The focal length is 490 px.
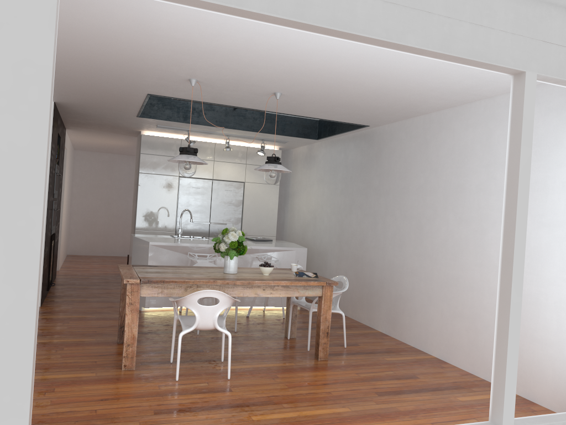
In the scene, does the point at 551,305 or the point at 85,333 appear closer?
the point at 551,305

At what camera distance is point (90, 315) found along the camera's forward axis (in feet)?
18.7

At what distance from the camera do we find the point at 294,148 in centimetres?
874

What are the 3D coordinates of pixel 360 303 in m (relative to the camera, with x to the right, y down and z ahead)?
(1.00, 1.17, 6.33)

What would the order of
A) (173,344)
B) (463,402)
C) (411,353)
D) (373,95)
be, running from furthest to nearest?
(411,353)
(373,95)
(173,344)
(463,402)

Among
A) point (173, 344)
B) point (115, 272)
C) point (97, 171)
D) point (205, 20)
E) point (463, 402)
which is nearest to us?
point (205, 20)

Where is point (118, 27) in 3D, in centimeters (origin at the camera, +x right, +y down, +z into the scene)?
(-111, -124, 330)

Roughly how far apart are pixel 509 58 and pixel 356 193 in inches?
148

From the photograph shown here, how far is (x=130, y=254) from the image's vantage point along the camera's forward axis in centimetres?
668

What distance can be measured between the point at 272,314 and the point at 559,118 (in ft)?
13.3

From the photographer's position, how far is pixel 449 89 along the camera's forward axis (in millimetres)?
4264

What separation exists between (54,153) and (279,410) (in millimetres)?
4772

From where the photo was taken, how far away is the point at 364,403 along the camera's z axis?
11.7ft

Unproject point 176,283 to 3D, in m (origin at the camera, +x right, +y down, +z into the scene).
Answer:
(-0.87, 0.58, 4.01)

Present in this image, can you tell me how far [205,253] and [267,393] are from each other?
298 cm

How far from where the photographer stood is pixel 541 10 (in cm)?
303

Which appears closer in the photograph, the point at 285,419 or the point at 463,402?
the point at 285,419

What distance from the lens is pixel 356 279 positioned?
255 inches

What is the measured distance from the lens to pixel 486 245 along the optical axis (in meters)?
4.38

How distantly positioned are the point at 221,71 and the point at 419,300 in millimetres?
3088

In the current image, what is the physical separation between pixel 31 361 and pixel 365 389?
2.63 m

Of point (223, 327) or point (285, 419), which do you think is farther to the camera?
point (223, 327)

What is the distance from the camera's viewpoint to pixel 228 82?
4.54m
